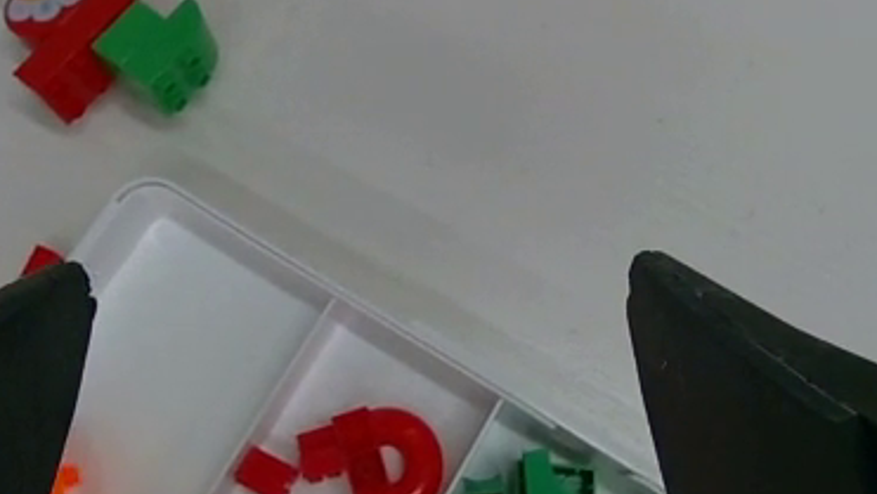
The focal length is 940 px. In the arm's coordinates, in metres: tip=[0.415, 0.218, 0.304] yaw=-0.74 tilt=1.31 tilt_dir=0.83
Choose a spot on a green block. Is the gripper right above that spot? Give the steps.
Green block: pixel (157, 55)
Spot straight below the gripper: (391, 471)
Gap right in the picture ≈ -0.104 m
Gap up in the picture ≈ 0.177 m
Picture right, in the arm's axes = (cos(yaw), sin(yaw)) = (cos(-0.74), sin(-0.74)) = (0.738, -0.674)
Picture up, in the arm's axes = (-sin(yaw), cos(yaw)) = (0.674, 0.738)
Move = gap right × picture right + gap up × picture up = -0.104 × (0.738, -0.674) + 0.177 × (0.674, 0.738) = (0.043, 0.201) m
New position = tip + move = (0.415, 0.218) + (0.043, 0.201) = (0.458, 0.419) m
Length of the move = √(0.043² + 0.201²) = 0.206 m
Lined up (within 0.02 m)? 0.206 ≥ 0.02, so no
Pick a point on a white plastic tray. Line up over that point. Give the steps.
White plastic tray: pixel (225, 351)
Spot straight below the gripper: (391, 471)
Gap right in the picture ≈ -0.073 m
Gap up in the picture ≈ 0.054 m
Picture right, in the arm's axes = (cos(yaw), sin(yaw)) = (cos(-0.74), sin(-0.74)) = (0.738, -0.674)
Picture up, in the arm's axes = (-sin(yaw), cos(yaw)) = (0.674, 0.738)
Move = gap right × picture right + gap up × picture up = -0.073 × (0.738, -0.674) + 0.054 × (0.674, 0.738) = (-0.017, 0.089) m
New position = tip + move = (0.415, 0.218) + (-0.017, 0.089) = (0.398, 0.307) m
Length of the move = √((-0.017)² + 0.089²) = 0.091 m
Lined up before the move (within 0.02 m)? 0.091 ≥ 0.02, so no
